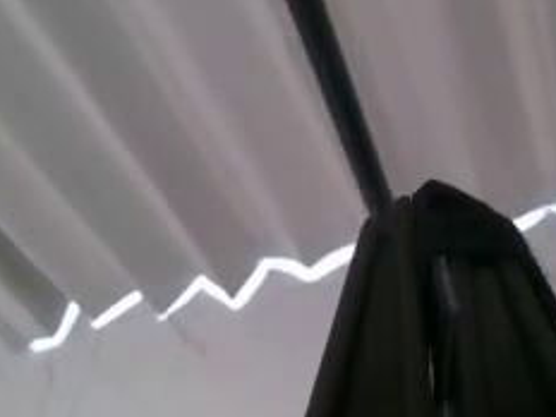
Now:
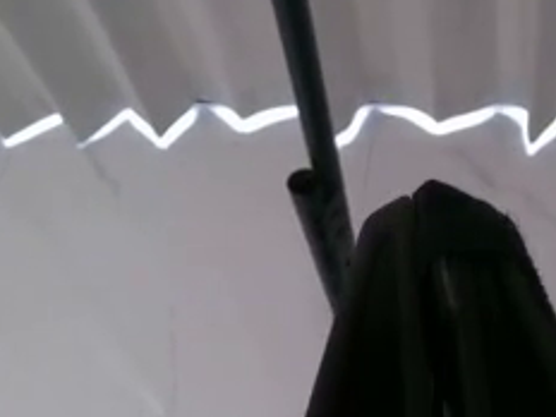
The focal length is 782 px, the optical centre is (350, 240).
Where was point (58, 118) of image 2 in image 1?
[138, 294]
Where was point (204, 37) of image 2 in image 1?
[263, 195]
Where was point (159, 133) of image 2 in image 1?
[232, 295]
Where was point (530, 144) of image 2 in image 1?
out of view
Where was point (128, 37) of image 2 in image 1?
[194, 208]
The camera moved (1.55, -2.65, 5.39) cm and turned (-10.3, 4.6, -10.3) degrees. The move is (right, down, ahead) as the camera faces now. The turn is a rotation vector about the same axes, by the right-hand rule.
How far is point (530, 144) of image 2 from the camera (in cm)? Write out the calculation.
Same point in image 1: out of view, so can't triangulate
Estimated depth ≈ 143.2 cm
